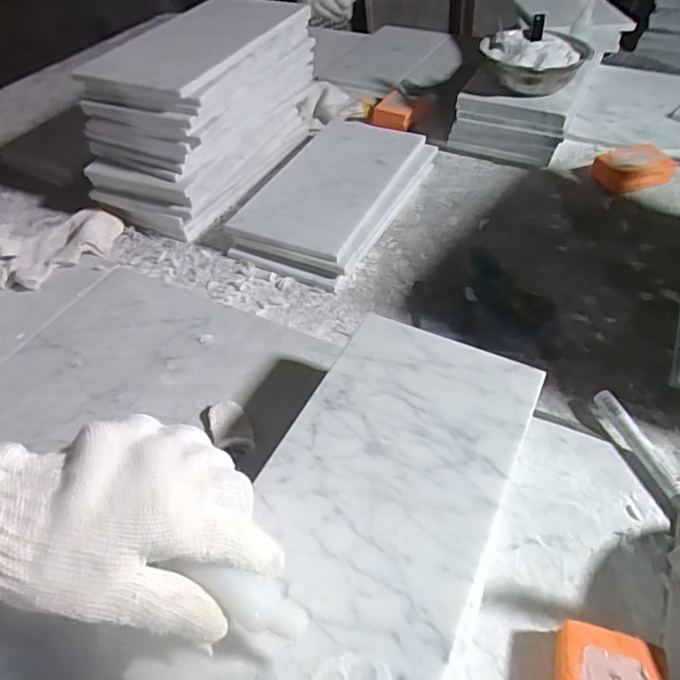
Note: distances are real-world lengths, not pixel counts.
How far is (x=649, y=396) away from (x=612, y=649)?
255mm

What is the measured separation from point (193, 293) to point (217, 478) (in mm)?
382

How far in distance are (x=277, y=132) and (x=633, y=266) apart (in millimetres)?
516

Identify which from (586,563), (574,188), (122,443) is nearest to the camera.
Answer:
(122,443)

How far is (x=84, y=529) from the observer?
0.719 ft

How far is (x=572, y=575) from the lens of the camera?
1.244 feet

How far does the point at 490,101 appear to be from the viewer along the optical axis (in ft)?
2.488

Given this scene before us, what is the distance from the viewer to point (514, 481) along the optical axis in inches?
16.88

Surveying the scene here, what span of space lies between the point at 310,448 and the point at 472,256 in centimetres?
37.1

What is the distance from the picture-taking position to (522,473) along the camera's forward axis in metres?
0.435

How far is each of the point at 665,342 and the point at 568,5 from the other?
90.6cm

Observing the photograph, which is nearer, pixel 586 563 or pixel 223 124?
pixel 586 563

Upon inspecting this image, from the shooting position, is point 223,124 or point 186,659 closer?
point 186,659

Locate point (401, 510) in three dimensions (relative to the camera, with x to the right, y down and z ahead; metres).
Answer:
(0.039, 0.109, 0.332)

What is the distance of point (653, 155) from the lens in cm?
75.1

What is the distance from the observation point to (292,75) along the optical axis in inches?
29.53

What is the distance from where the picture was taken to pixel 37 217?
2.387 feet

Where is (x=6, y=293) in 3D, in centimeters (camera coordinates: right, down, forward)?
(-38.8, -5.4, 60.8)

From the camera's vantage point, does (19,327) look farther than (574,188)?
No

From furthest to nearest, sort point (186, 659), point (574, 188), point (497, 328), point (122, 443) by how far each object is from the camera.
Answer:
point (574, 188), point (497, 328), point (186, 659), point (122, 443)

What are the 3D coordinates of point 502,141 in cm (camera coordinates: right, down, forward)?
(23.9, -29.4, 76.9)

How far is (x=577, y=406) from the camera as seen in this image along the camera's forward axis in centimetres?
49.5

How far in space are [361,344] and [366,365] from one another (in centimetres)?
2.1
